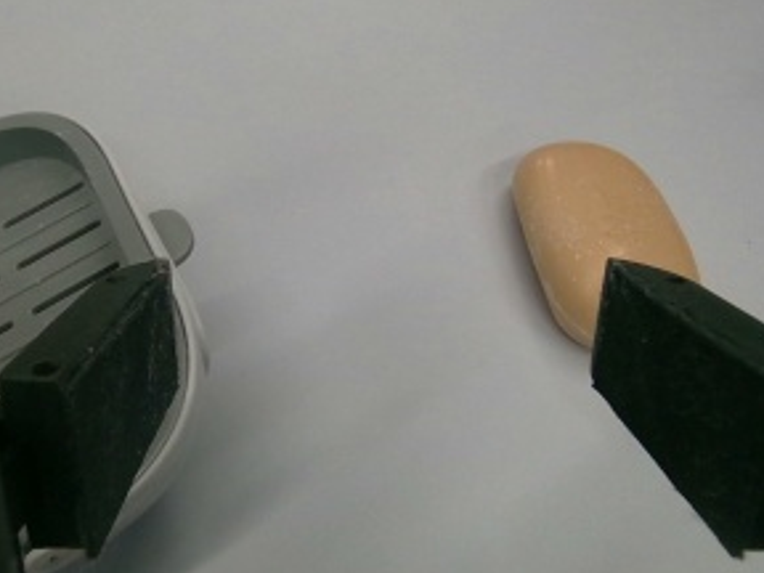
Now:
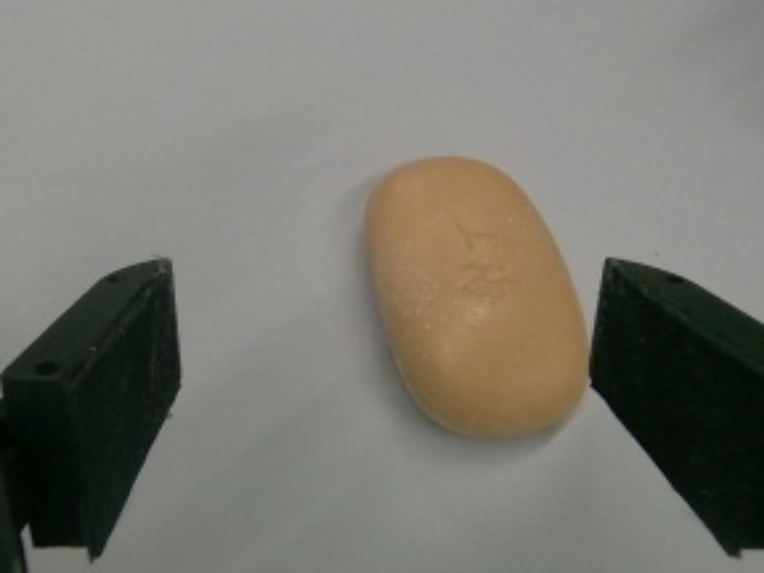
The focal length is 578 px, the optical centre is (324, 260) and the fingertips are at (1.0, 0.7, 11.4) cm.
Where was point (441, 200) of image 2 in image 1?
[581, 170]
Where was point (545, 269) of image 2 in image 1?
[667, 226]
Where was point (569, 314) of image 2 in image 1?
[687, 260]
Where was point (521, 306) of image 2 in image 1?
[652, 249]
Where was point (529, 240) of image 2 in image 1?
[652, 205]
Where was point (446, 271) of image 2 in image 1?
[591, 219]
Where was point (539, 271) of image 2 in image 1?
[663, 227]
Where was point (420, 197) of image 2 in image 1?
[564, 166]
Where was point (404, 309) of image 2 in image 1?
[556, 243]
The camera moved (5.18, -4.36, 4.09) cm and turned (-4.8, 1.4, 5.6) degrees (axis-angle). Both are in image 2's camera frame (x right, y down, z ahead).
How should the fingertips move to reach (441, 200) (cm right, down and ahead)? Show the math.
Match in image 1: (581, 170)
Lens distortion: small
With the camera's turn undone = (581, 170) rotated by (4.8, -1.4, -5.6) degrees = (556, 97)
Parallax in x = 556 − 441 = 115 px
Pixels from centre = 556 − 324 = 232 px
Depth = (focal length × move right − pixels from centre × move ahead) ÷ parallax = (578 × 5.18 − 232 × 4.09) ÷ 115 = (2994.04 − 948.88) ÷ 115 = 2045.16 ÷ 115 = 17.8 cm
Right of the camera = (x − centre x) × depth ÷ focal length = (441 − 324) × 17.8 ÷ 578 = 3.6 cm
Down from the camera = (y − centre y) × depth ÷ focal length = (200 − 260) × 17.8 ÷ 578 = -1.8 cm
Offset = (right, down, depth) − fingertips = (3.6, -1.8, 17.8) − (1.0, 0.7, 11.4) = (2.6, -2.5, 6.4) cm
Between the fingers? no
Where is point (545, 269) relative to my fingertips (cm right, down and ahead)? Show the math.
Match in image 1: (667, 226)
Lens distortion: small
With the camera's turn undone = (667, 226) rotated by (4.8, -1.4, -5.6) degrees = (644, 145)
Parallax in y = 145 − 269 = -124 px
Pixels from centre = 145 − 260 = -115 px
Depth = (focal length × move down − pixels from centre × move ahead) ÷ parallax = (578 × (-4.36) − (-115) × 4.09) ÷ (-124) = (-2520.08 − (-470.35)) ÷ (-124) = -2049.73 ÷ (-124) = 16.5 cm
Right of the camera = (x − centre x) × depth ÷ focal length = (545 − 324) × 16.5 ÷ 578 = 6.3 cm
Down from the camera = (y − centre y) × depth ÷ focal length = (269 − 260) × 16.5 ÷ 578 = 0.3 cm
Offset = (right, down, depth) − fingertips = (6.3, 0.3, 16.5) − (1.0, 0.7, 11.4) = (5.3, -0.4, 5.1) cm
Between the fingers? no
